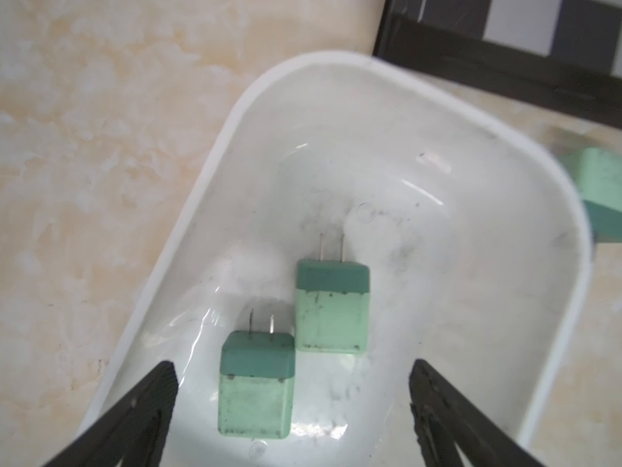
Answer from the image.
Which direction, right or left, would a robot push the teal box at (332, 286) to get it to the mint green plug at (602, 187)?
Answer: right
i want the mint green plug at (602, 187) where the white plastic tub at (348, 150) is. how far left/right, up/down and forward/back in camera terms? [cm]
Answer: 14.0 cm to the left, 2.5 cm up, 2.0 cm forward
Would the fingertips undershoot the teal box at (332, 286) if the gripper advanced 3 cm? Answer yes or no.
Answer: yes
